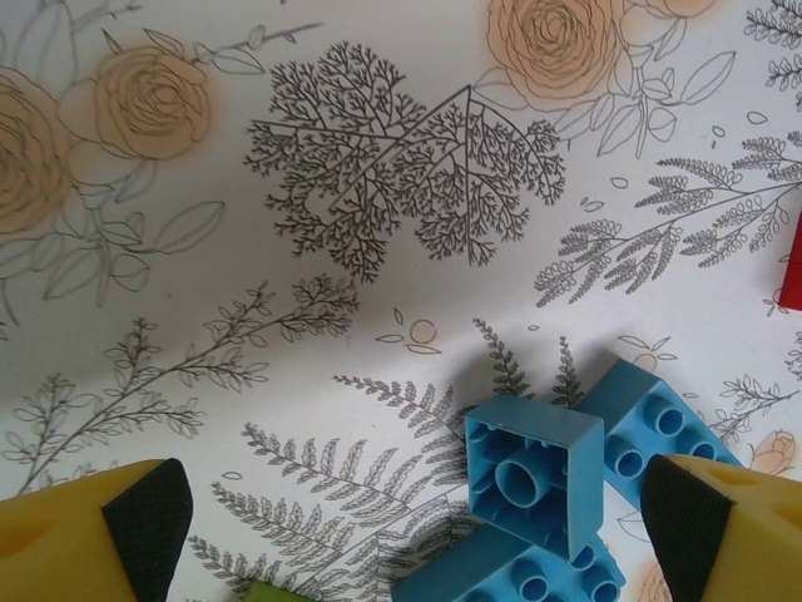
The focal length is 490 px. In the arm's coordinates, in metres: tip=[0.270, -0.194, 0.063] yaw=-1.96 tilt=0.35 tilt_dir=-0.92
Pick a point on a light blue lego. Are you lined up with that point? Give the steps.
Light blue lego: at (535, 464)
Going straight down, the gripper lands at: (382, 395)
Error right in the image ≈ 0.035 m
Error up in the image ≈ -0.013 m
Image right, in the arm's axes = (cos(yaw), sin(yaw)) = (cos(-1.96), sin(-1.96)) = (-0.379, -0.925)
Image up, in the arm's axes = (-sin(yaw), cos(yaw)) = (0.925, -0.379)
Move = error right * image right + error up * image up = 0.035 * (-0.379, -0.925) + (-0.013) * (0.925, -0.379) = (-0.025, -0.027) m
New position = tip + move = (0.270, -0.194) + (-0.025, -0.027) = (0.245, -0.221) m
Length of the move = sqrt((-0.025)^2 + (-0.027)^2) = 0.037 m
Lined up (within 0.02 m)? 0.037 >= 0.02, so no
